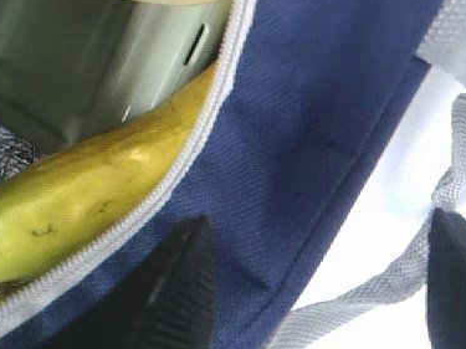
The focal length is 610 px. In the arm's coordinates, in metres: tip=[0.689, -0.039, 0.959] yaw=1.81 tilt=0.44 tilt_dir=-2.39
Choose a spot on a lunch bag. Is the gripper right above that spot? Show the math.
Lunch bag: pixel (139, 345)
Going straight down, the gripper lands at: (391, 167)
Offset right in the picture: about -0.013 m
Offset up in the picture: about 0.000 m
Picture right, in the arm's axes = (cos(yaw), sin(yaw)) = (cos(1.81), sin(1.81)) = (-0.237, 0.972)
Picture up, in the arm's axes = (-sin(yaw), cos(yaw)) = (-0.972, -0.237)
Move = offset right * picture right + offset up * picture up = -0.013 * (-0.237, 0.972) + 0.000 * (-0.972, -0.237) = (0.003, -0.013) m
New position = tip + move = (0.689, -0.039) + (0.003, -0.013) = (0.692, -0.052) m
Distance to move = sqrt(0.003^2 + (-0.013)^2) = 0.013 m
Lined up (within 0.02 m)? 0.013 < 0.02, so yes
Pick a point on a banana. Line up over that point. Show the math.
Banana: pixel (37, 217)
Going straight down, the gripper lands at: (391, 167)
Offset right in the picture: about -0.112 m
Offset up in the picture: about -0.008 m
Picture right, in the arm's axes = (cos(yaw), sin(yaw)) = (cos(1.81), sin(1.81)) = (-0.237, 0.972)
Picture up, in the arm's axes = (-sin(yaw), cos(yaw)) = (-0.972, -0.237)
Move = offset right * picture right + offset up * picture up = -0.112 * (-0.237, 0.972) + (-0.008) * (-0.972, -0.237) = (0.034, -0.107) m
New position = tip + move = (0.689, -0.039) + (0.034, -0.107) = (0.723, -0.146) m
Distance to move = sqrt(0.034^2 + (-0.107)^2) = 0.112 m
Lined up before moving (within 0.02 m)? 0.112 >= 0.02, so no
